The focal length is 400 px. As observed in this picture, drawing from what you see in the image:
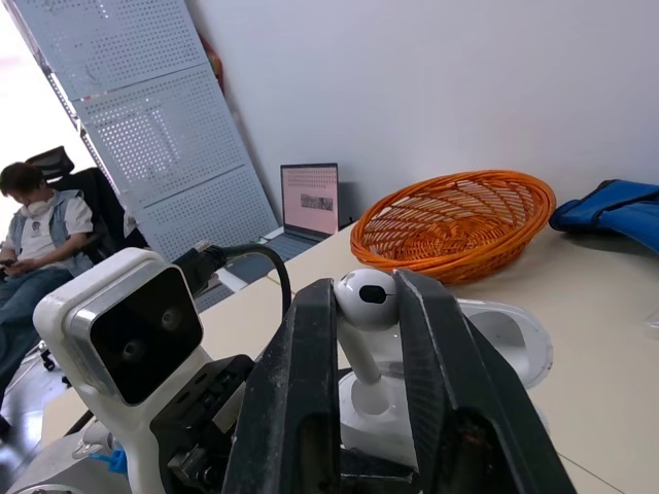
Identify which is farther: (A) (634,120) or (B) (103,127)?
(B) (103,127)

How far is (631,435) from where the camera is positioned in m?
0.305

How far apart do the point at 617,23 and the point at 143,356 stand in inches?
23.63

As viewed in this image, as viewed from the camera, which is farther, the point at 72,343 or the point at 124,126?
the point at 124,126

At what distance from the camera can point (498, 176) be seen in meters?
0.626

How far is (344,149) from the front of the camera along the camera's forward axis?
100.6cm

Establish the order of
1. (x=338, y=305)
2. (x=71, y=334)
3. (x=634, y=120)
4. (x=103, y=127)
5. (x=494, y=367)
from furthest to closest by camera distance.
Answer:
(x=103, y=127) → (x=634, y=120) → (x=71, y=334) → (x=338, y=305) → (x=494, y=367)

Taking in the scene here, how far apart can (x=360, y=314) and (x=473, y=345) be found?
0.103 feet

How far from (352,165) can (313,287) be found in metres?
0.943

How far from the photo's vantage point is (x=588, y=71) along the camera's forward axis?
0.513m

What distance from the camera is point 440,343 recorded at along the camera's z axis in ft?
0.221

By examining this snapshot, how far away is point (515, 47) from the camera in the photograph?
0.571 metres

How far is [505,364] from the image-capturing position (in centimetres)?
6.6

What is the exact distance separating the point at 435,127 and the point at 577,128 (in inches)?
9.90

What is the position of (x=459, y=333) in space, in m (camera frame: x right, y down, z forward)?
(0.022, 0.015, 0.070)

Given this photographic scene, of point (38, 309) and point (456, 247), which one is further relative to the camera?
point (456, 247)

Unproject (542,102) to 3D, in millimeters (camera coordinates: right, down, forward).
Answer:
(304, -209, 574)

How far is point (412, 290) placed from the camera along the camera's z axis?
0.085 m

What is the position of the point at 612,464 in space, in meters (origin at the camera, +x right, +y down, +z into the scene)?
(0.206, 0.160, 0.291)

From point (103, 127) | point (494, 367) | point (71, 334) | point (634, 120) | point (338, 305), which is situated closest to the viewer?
point (494, 367)

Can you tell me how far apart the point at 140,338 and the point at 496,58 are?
63.8 cm

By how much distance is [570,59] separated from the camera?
522mm

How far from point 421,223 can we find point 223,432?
575 mm
